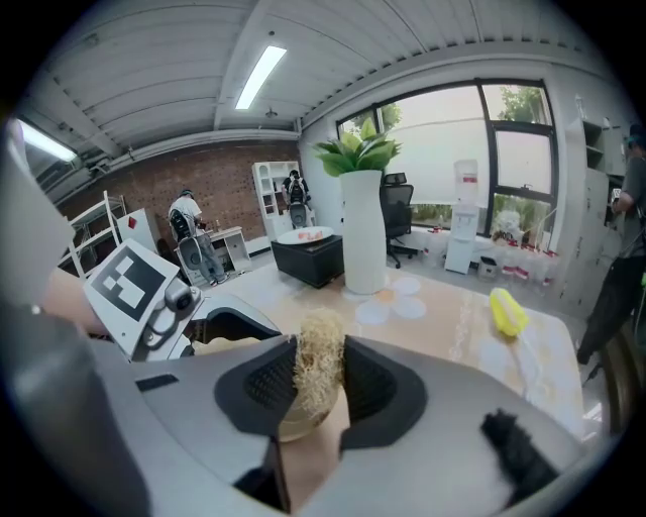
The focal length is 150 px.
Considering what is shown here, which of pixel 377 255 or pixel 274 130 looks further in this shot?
pixel 274 130

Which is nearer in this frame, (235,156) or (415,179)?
(415,179)

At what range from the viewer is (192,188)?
2.160 m

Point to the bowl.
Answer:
(301, 424)

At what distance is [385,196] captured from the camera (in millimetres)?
2109

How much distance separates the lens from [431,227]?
2147mm

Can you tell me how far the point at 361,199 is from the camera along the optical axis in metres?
0.240

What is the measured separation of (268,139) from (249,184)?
3.816 ft

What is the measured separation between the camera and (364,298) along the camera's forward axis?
28.9 cm

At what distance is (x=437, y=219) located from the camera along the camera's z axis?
2.090 meters

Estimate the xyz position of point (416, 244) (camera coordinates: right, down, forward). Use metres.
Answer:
(1.248, -0.209, 1.915)

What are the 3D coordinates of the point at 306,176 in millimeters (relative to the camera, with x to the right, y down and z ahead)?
(-490, -2097, 3504)

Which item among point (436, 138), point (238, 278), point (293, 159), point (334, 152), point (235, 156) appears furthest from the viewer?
point (293, 159)

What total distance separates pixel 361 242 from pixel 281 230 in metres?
2.932

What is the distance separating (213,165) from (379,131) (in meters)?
3.149

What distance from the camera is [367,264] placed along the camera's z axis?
0.897 ft

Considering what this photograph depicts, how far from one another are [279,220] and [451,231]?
2.831 metres

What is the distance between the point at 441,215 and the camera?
202.1cm
